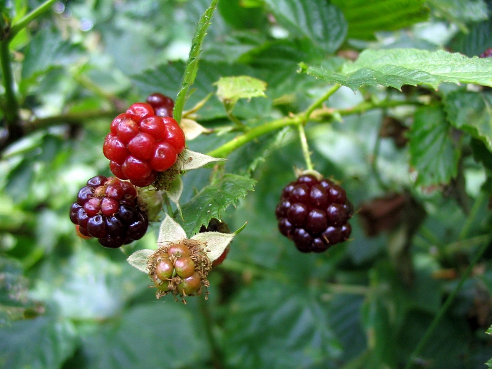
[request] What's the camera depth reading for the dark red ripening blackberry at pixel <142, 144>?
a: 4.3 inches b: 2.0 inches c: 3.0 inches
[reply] a
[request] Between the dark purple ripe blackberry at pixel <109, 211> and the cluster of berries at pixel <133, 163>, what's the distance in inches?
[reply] 0.5 inches.
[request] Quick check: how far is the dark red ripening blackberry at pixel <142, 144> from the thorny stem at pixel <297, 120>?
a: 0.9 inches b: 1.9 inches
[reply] b
